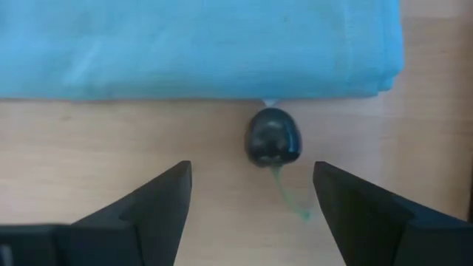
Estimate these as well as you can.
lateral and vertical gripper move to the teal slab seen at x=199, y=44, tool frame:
Left 0.027 m, up 0.055 m.
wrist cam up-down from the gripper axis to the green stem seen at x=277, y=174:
Down 0.006 m.
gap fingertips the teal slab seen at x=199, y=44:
0.063 m.
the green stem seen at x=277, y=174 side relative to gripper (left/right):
Right.
